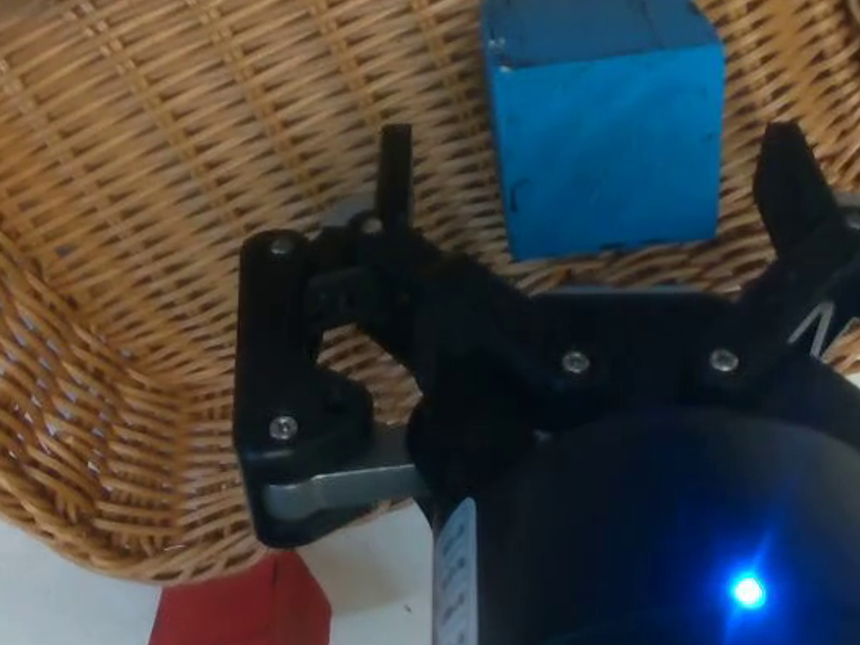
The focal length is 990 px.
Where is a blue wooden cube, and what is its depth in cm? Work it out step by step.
Location: (604, 67)
Edges: (494, 128), (722, 101)
Size in the image = √((722 - 494)² + (128 - 101)²) = 230 px
Physical size ≈ 5.0 cm
Depth = focal length × physical size / size in the image = 990 × 5.0 / 230 = 21.5 cm
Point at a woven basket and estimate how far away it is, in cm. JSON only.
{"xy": [180, 51], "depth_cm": 26.2}
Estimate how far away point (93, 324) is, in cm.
30.6
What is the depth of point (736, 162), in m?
0.286
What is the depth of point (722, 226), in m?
0.292
